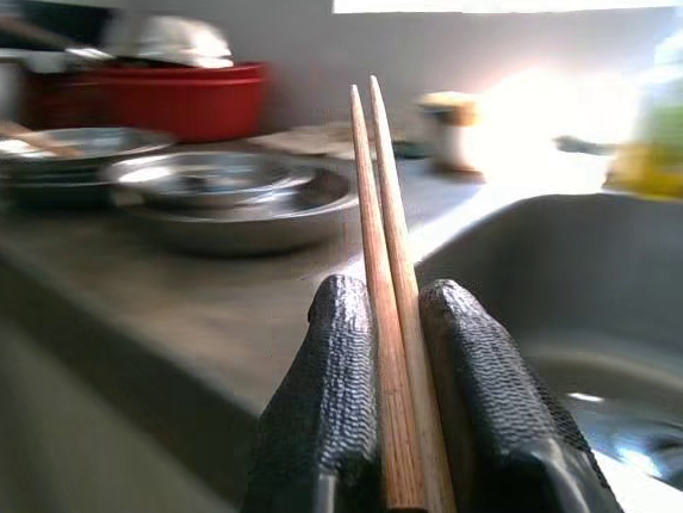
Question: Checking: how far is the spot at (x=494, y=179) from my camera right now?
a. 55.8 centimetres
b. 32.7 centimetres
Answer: a. 55.8 centimetres

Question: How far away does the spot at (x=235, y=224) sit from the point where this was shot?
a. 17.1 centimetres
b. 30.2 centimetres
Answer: b. 30.2 centimetres

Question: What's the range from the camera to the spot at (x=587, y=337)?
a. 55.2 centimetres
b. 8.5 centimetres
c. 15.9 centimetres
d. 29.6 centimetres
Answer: a. 55.2 centimetres

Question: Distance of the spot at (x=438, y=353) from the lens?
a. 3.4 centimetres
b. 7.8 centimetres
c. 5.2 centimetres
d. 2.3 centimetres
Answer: b. 7.8 centimetres

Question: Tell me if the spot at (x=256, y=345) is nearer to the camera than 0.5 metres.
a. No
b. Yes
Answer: b. Yes

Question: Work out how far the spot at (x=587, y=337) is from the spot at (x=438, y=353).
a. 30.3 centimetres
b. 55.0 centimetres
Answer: b. 55.0 centimetres

